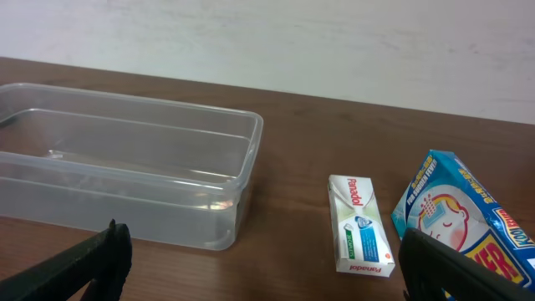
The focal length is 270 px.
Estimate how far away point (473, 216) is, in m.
0.22
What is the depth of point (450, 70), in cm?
53.7
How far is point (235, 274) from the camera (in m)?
0.26
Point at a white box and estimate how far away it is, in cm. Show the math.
Location: (363, 253)
Edges: (333, 228), (381, 223)
Apparent size = sqrt((381 - 333)**2 + (228 - 223)**2) = 48 px
Real size ~ 5.0 cm
Distance = focal length * real size / apparent size = 270 * 5.0 / 48 = 28.1 cm
